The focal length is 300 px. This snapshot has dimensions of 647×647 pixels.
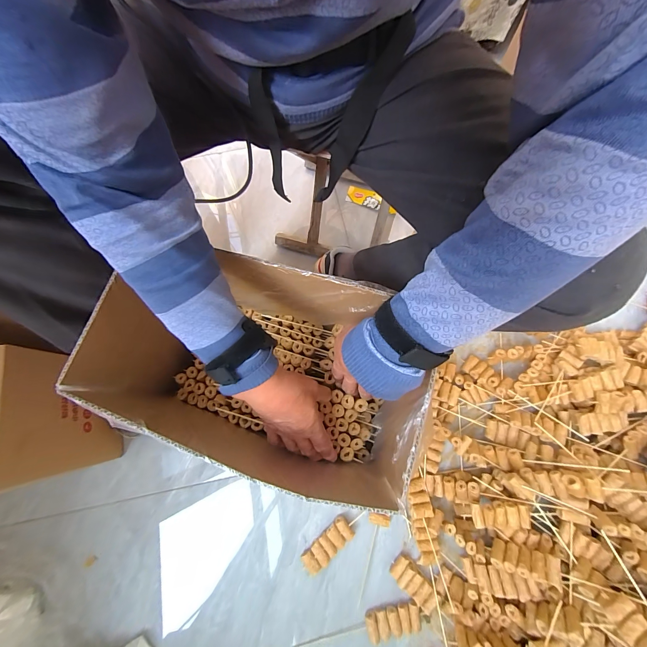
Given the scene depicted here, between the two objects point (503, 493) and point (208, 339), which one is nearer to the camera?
point (208, 339)

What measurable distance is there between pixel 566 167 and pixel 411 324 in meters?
0.131

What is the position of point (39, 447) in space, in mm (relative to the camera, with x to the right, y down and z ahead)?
(-419, 183, 436)

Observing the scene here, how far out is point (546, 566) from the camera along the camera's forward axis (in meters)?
0.448

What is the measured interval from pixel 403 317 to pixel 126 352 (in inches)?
14.31

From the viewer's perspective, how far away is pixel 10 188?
277 millimetres

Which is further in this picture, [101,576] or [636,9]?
[101,576]

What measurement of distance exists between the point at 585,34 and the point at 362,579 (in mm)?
700

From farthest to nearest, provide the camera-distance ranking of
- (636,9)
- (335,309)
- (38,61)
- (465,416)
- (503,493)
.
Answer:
(465,416)
(503,493)
(335,309)
(38,61)
(636,9)

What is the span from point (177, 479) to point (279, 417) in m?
0.387

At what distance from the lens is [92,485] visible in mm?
581

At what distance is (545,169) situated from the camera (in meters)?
0.151

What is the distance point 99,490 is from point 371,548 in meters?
0.529

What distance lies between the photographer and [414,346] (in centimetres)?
23.8

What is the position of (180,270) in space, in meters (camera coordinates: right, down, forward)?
(-0.127, -0.047, 0.263)

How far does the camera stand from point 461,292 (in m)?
0.200

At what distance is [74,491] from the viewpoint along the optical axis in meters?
0.577

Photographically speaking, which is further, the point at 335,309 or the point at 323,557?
the point at 323,557

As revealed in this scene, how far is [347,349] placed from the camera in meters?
0.302

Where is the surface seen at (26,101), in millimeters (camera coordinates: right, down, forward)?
(-179, -133, 178)

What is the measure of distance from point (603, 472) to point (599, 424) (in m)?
0.089

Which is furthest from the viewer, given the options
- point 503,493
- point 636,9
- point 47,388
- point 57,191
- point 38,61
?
point 503,493

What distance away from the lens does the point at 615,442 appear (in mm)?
540
